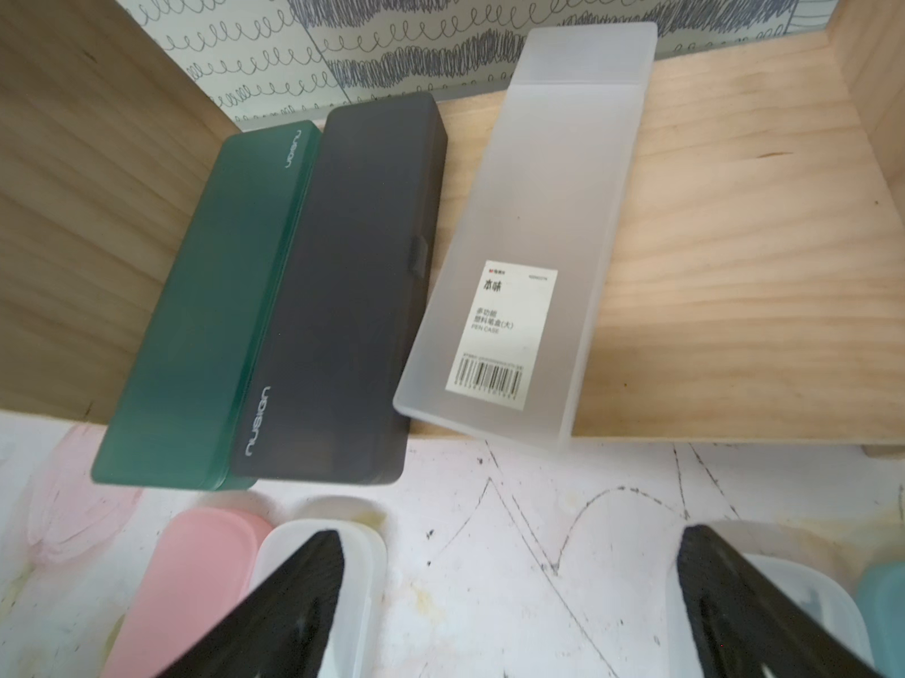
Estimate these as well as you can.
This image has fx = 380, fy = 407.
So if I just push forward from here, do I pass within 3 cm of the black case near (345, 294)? No
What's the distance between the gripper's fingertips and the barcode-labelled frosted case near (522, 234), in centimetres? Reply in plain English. The gap between the jaw tips and the barcode-labelled frosted case near (522, 234) is about 11.6 cm.
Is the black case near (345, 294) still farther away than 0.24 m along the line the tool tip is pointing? No
